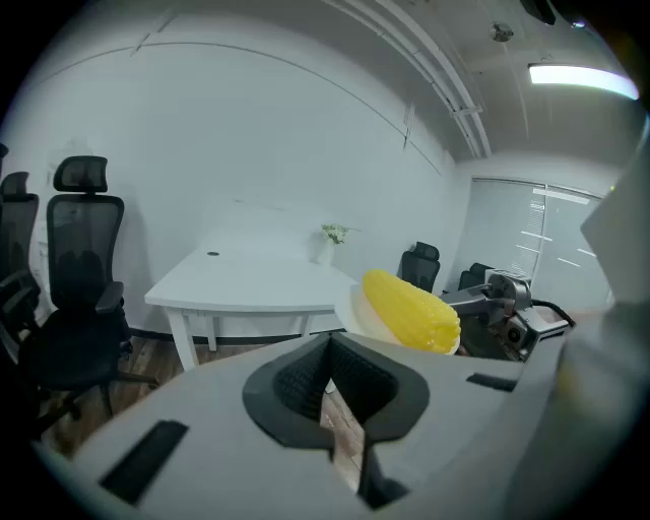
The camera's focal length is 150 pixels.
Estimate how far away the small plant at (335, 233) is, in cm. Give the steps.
Physical span: about 17.4 cm
Endpoints: (321, 227), (344, 237)
Span in pixels = sqrt((344 - 321)^2 + (237 - 227)^2) = 25 px
Depth = focal length * physical span / span in pixels = 150 * 17.4 / 25 = 104.4 cm
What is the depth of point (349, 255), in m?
1.355
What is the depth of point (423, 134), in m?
1.387
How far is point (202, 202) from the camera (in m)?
0.737
